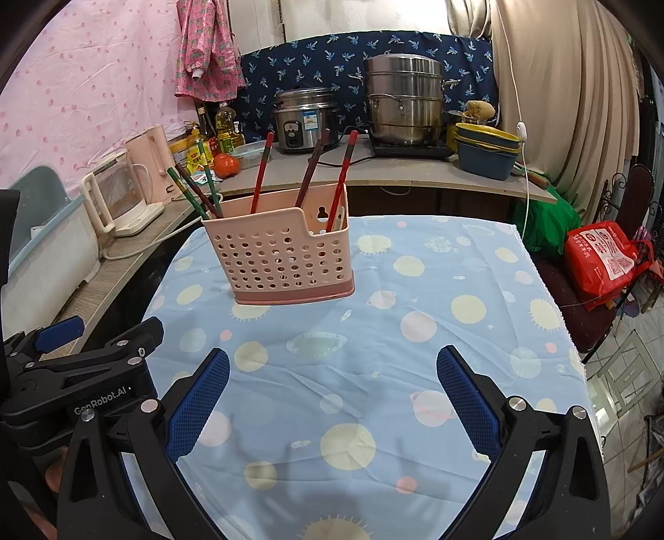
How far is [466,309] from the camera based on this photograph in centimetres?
32.1

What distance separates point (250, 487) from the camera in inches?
7.13

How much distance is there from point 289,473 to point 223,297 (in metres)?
0.290

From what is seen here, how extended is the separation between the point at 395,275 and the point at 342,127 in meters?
1.000

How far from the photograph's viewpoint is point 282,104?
0.782 meters

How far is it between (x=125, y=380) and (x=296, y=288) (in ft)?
0.931

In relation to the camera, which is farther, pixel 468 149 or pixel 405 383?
pixel 468 149

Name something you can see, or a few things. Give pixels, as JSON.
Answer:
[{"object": "red bag", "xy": [601, 257]}]

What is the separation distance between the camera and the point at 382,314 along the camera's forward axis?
33.4 centimetres

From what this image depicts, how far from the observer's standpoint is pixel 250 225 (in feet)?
0.947

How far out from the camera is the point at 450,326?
305mm

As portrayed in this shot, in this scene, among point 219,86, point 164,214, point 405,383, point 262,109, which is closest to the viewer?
point 405,383

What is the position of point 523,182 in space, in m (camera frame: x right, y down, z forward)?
(0.625, -0.318, 0.631)

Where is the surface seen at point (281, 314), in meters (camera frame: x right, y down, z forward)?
(-0.073, 0.049, 0.355)

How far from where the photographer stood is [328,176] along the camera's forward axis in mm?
674

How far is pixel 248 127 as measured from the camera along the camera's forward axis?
1115 mm

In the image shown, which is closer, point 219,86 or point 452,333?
point 452,333

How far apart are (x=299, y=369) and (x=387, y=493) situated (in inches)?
6.73
